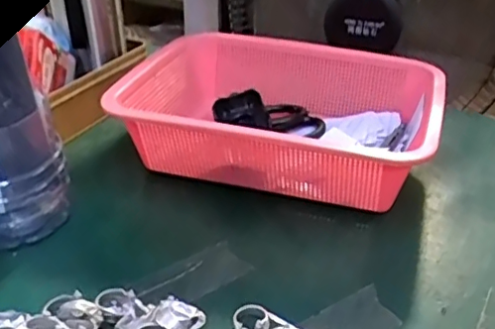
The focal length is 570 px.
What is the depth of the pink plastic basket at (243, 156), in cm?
57.3
